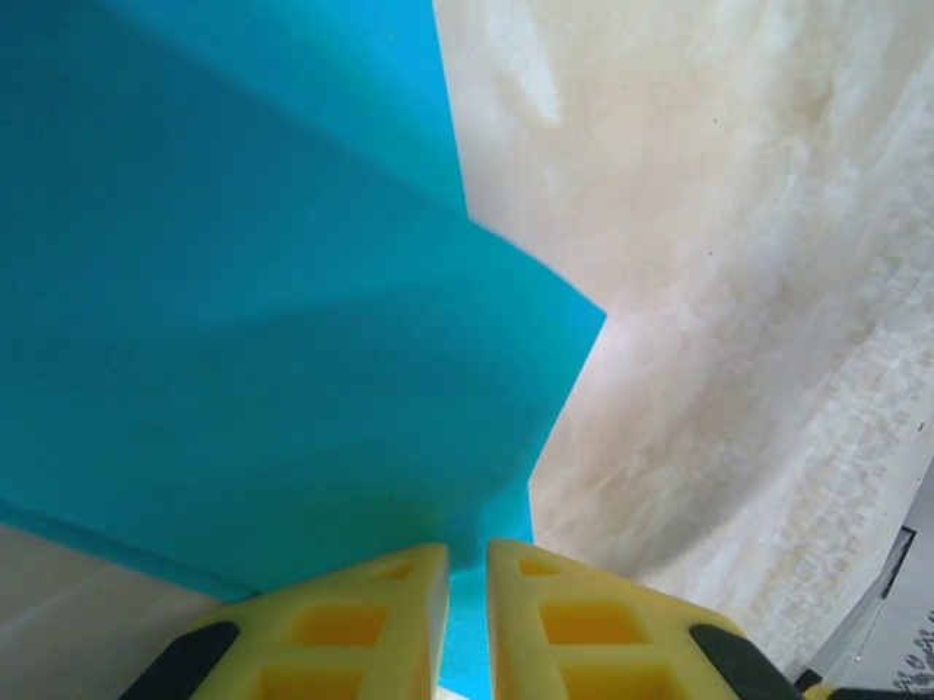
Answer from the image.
> What is the Euclidean distance from the gripper fingertips to the thin turquoise-blue paper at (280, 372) (inches)? No need to be exact.
2 inches
